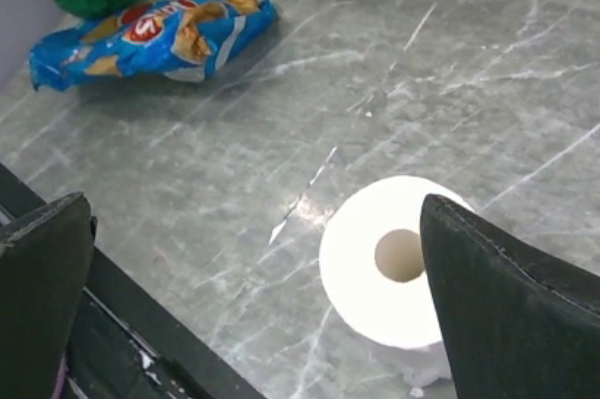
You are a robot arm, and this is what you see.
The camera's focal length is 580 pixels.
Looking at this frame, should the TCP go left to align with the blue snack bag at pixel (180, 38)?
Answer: yes
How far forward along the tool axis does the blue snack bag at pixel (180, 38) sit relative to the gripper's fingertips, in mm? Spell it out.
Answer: three hundred thirty-eight millimetres
